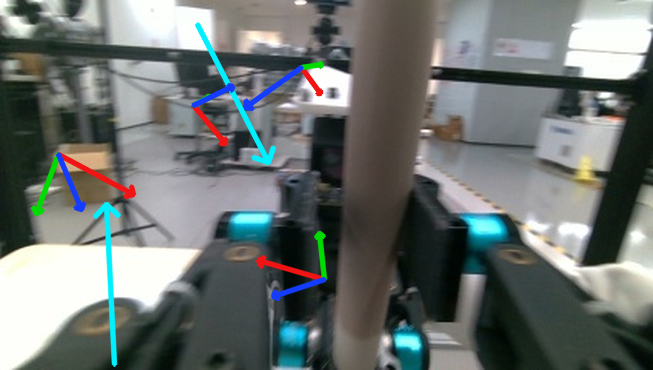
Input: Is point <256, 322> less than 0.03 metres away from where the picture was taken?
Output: No.
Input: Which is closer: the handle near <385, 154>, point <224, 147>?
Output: The handle near <385, 154>.
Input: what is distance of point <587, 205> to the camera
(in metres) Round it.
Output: 3.0 metres.
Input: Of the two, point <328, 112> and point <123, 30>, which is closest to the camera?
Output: Point <328, 112>.
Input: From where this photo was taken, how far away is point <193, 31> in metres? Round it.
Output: 4.6 metres.
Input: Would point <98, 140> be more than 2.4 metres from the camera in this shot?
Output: Yes.
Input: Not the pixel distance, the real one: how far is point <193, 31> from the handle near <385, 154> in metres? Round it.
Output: 5.3 metres.
